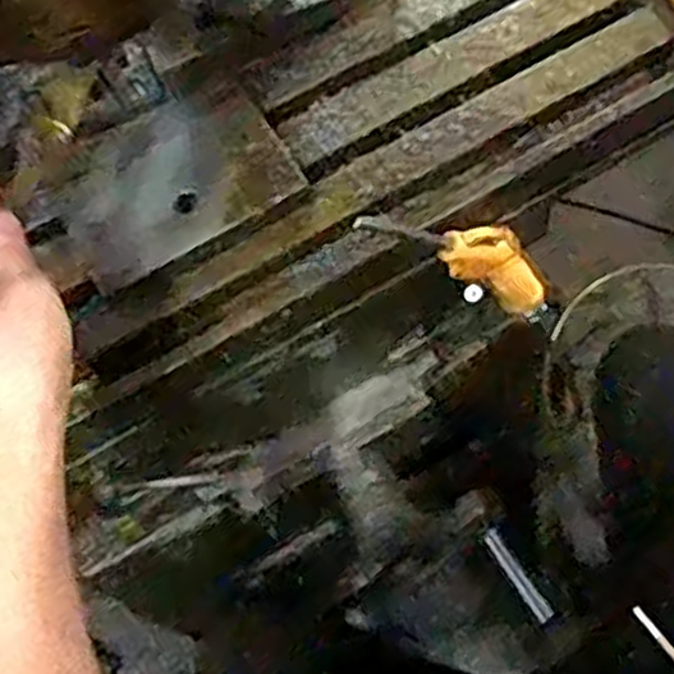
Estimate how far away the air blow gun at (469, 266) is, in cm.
57.0
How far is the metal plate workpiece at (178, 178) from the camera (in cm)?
52.9
